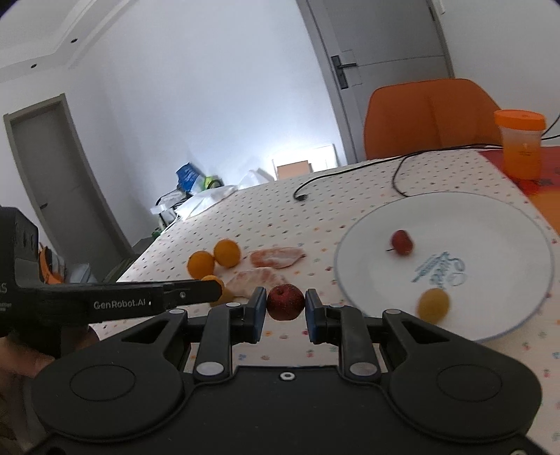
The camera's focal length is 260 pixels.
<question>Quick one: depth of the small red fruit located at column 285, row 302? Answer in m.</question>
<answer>The small red fruit located at column 285, row 302 sits about 0.12 meters away.</answer>
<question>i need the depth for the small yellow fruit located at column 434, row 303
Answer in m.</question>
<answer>Approximately 0.16 meters.</answer>
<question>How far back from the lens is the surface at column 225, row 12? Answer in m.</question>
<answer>It's about 1.32 meters away.</answer>
